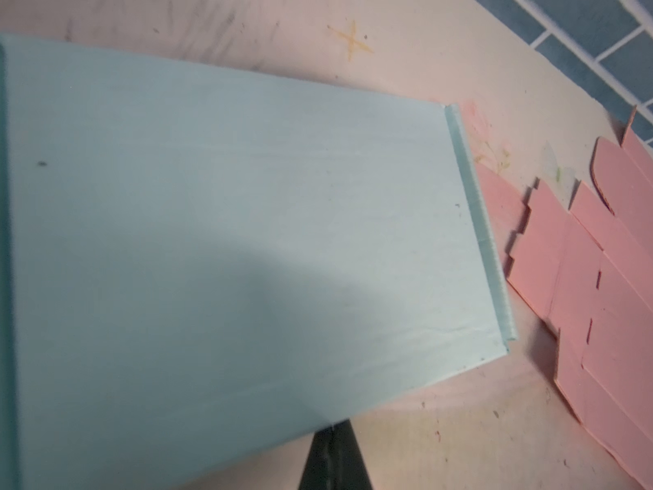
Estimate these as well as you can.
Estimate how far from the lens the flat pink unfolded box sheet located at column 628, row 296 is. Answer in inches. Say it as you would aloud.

Nine inches.

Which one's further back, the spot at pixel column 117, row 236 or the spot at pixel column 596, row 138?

The spot at pixel column 596, row 138.

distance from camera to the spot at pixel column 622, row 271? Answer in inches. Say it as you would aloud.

Nine inches.

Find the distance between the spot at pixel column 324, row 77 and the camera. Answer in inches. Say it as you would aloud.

Six inches.

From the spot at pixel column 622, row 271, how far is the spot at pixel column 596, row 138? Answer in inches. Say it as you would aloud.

Five inches.

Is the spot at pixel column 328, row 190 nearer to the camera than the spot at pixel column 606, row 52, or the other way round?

The spot at pixel column 328, row 190.

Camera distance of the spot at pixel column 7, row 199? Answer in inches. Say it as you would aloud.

Three inches.

